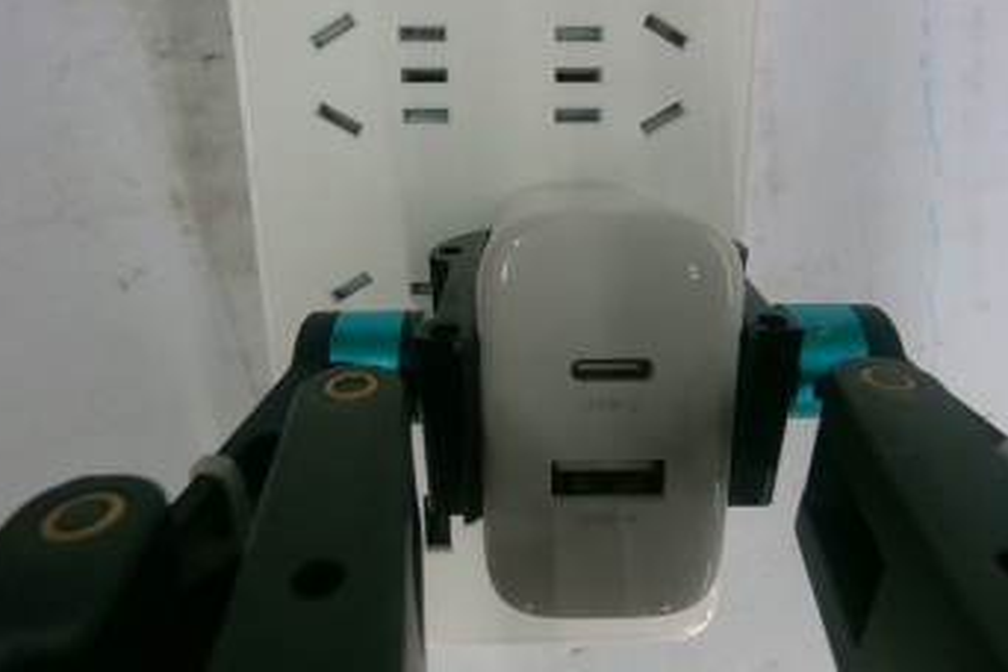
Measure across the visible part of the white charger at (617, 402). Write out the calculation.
Physical span ≈ 3.4 cm
Endpoints: (481, 402), (732, 402)
Span in the image = 732 - 481 = 251 px
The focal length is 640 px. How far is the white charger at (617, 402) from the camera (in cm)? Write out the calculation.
Depth = focal length × physical span / span in the image = 640 × 3.4 / 251 = 8.7 cm
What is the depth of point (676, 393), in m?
0.09
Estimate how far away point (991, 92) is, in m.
0.14
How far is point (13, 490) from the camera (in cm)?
15.3
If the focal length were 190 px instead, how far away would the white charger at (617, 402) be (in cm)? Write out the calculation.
Depth = focal length × physical span / span in the image = 190 × 3.4 / 251 = 2.6 cm
